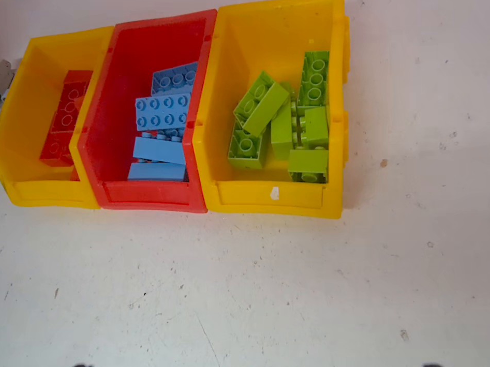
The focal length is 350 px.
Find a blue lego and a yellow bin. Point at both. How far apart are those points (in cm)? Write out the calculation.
Blue lego: pixel (146, 171), depth ≈ 34.8 cm
Yellow bin: pixel (267, 33), depth ≈ 34.6 cm
Difference across the image ≈ 17.6 cm
Depth difference = 34.8 - 34.6 = 0.2 cm
Total distance = √(difference across the image² + depth difference²) = √(17.6² + 0.2²) = 17.6 cm
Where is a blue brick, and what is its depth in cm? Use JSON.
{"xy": [160, 113], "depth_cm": 35.7}
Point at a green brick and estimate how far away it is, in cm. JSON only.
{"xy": [260, 104], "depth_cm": 32.3}
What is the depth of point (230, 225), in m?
0.341
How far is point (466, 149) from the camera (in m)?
0.303
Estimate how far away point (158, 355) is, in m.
0.316
